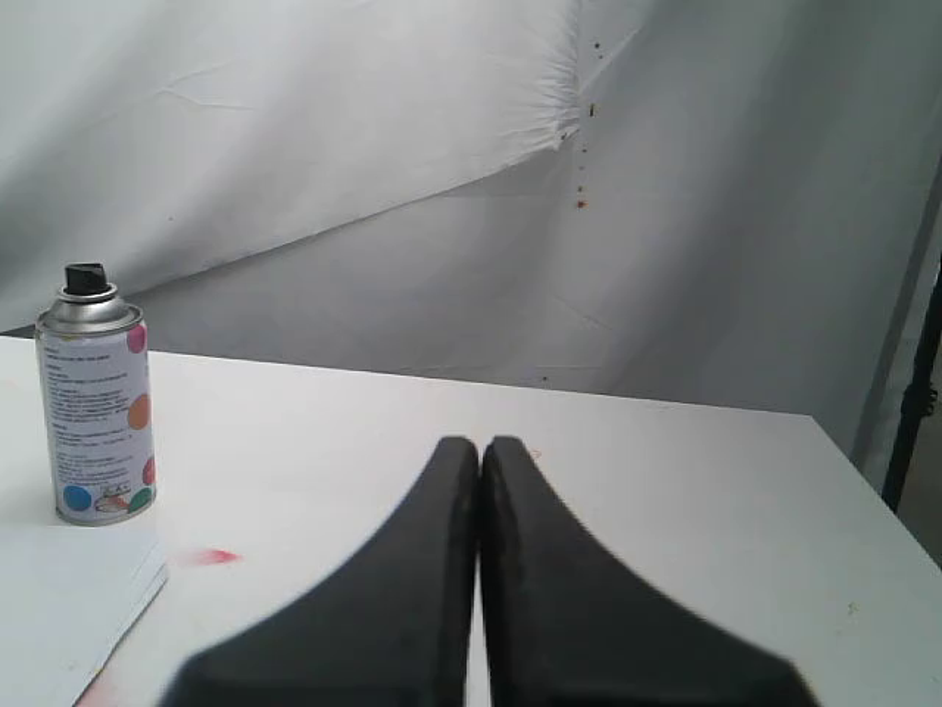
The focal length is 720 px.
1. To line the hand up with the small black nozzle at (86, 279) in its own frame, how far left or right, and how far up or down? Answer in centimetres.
left 22.3 centimetres, down 5.1 centimetres
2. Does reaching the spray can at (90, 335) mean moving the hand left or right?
left
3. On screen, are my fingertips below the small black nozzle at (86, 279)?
yes
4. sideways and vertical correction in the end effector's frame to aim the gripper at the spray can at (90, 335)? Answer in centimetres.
left 21.7 centimetres, down 7.9 centimetres
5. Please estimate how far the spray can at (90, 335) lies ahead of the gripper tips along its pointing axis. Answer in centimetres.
29.5 centimetres
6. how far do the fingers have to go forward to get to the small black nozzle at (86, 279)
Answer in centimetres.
31.3 centimetres
